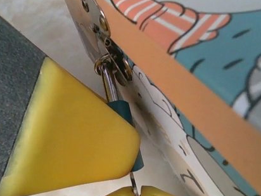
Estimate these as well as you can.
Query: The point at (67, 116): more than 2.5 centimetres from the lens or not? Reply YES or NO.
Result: YES
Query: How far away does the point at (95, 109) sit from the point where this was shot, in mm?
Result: 67 millimetres, roughly.
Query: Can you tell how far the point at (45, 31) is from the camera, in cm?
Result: Around 26.8 centimetres.
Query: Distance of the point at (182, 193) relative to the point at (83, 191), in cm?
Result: My estimate is 5.8 centimetres.
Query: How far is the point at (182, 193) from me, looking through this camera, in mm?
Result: The camera is 121 millimetres from the point at (182, 193).
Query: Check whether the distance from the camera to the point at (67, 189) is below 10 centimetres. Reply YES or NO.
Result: NO
